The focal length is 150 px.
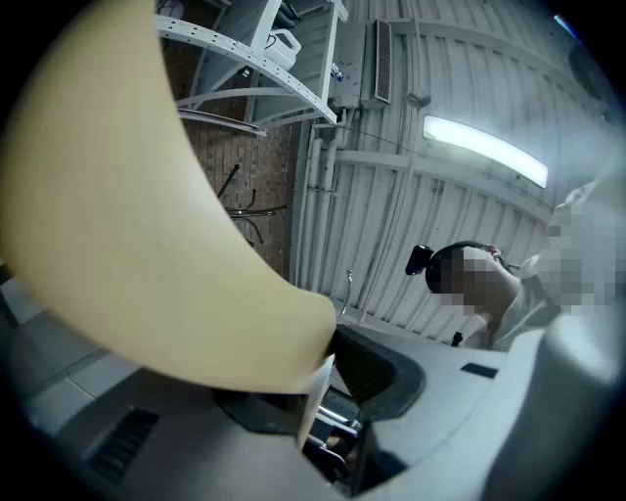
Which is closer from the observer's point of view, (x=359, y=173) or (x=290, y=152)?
(x=290, y=152)

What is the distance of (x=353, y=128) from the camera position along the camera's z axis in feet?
4.520

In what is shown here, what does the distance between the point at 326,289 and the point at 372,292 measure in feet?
2.710

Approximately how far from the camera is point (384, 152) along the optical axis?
1.312m

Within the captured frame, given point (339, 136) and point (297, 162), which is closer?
point (339, 136)

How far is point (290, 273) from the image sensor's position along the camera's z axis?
2057mm

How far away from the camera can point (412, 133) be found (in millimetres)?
1090

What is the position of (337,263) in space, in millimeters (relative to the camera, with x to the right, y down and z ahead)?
(323, 177, 2000)

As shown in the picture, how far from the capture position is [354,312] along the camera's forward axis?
1.967m

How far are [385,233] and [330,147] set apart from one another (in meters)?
1.074

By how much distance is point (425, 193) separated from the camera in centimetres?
121.7

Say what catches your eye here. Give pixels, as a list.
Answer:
- hanger (147, 245)

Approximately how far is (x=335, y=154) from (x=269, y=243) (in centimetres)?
110.6

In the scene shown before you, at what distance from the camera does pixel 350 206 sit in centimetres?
168.6

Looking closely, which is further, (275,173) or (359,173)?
(359,173)

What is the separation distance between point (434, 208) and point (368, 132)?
3.570ft

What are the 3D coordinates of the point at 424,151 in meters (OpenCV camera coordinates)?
(1.084, -0.989, 1.090)

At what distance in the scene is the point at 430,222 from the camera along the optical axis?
1.273 meters
